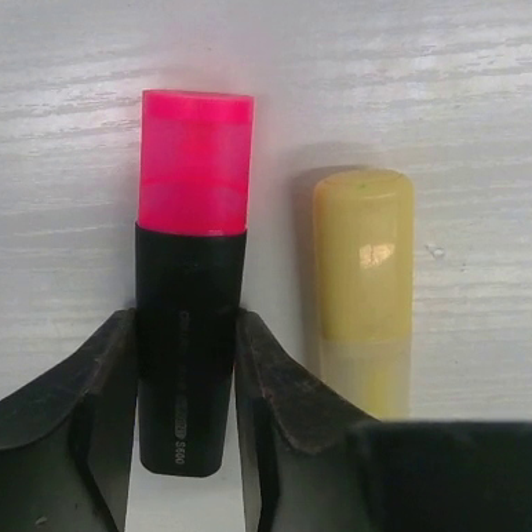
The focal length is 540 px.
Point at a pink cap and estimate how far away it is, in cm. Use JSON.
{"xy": [196, 160], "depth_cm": 12.0}
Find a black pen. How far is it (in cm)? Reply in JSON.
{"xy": [189, 268], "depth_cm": 12.8}
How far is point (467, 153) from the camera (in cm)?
13.4
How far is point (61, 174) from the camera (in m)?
0.138
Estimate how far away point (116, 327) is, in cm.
12.6
